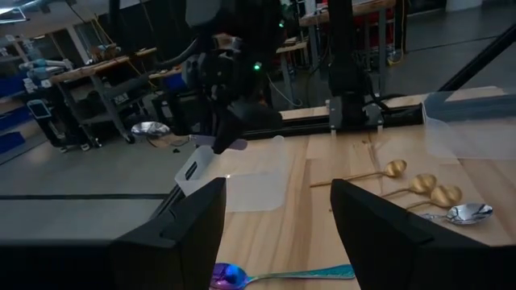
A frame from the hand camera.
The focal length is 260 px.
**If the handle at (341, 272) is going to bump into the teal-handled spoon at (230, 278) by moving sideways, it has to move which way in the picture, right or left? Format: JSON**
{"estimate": "left"}

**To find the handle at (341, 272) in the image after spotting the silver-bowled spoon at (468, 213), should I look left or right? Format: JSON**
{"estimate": "left"}

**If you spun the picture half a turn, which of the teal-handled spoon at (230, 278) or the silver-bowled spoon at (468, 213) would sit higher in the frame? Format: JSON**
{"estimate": "the teal-handled spoon"}

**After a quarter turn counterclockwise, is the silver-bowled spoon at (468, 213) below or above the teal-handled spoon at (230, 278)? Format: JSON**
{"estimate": "above"}

